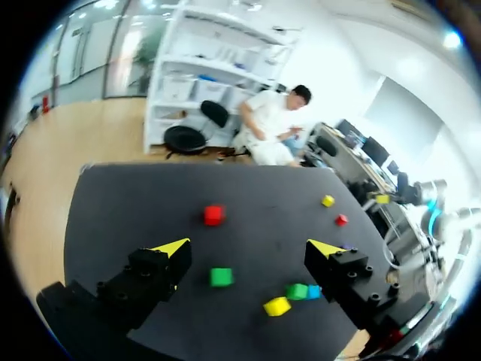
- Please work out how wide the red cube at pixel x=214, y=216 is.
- 42 millimetres, roughly.
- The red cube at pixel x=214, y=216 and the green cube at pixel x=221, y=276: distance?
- It's about 128 millimetres.
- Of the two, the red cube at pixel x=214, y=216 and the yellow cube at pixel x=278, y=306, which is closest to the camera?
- The yellow cube is closer to the camera.
